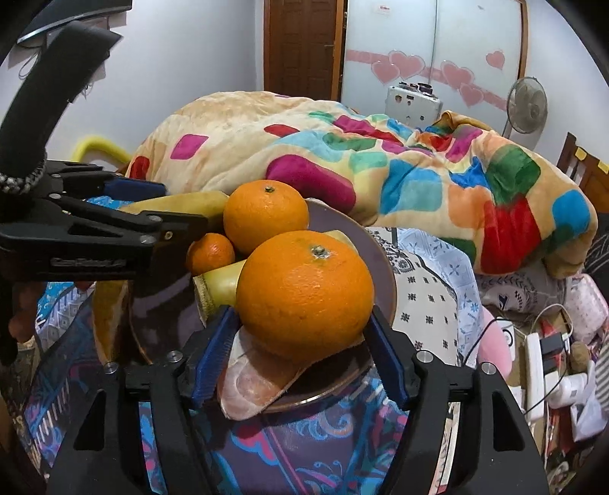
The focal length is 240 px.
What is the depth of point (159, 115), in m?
1.189
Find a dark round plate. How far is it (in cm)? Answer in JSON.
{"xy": [163, 312], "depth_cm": 14.2}
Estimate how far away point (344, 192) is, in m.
0.353
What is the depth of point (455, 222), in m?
0.333
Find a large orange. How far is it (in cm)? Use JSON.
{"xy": [305, 291], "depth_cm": 8.6}
